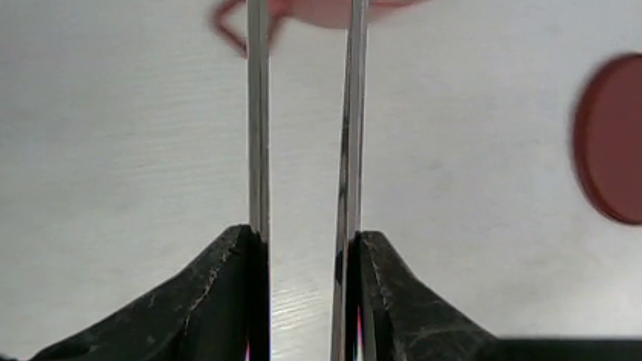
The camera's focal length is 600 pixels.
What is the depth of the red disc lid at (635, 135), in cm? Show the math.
Physical size ≈ 13.9 cm
Edge pixels: (635, 54), (635, 224)
Size in pixels = 224 - 54 = 170 px
Distance = focal length × physical size / size in pixels = 600 × 13.9 / 170 = 49.1 cm
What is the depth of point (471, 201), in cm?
43.9
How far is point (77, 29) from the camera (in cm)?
33.0
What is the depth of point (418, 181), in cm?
42.0
